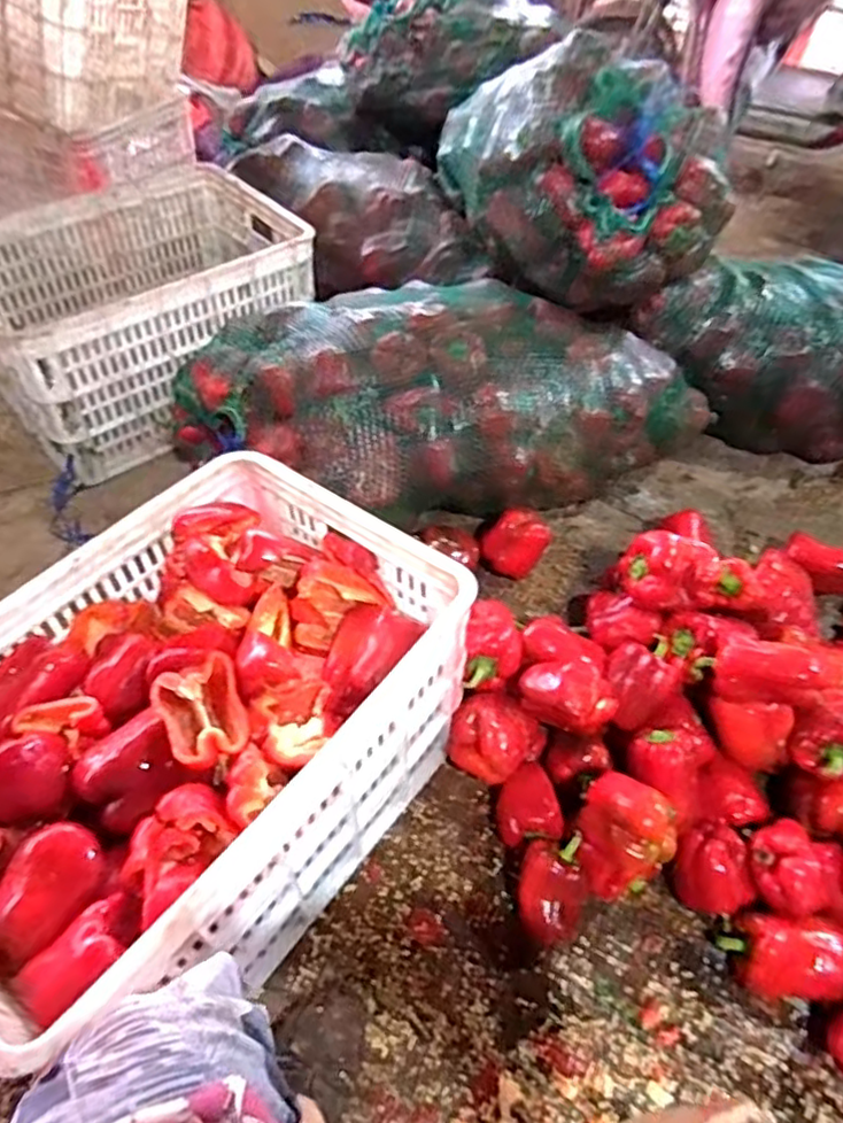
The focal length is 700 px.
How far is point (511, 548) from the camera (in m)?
0.999
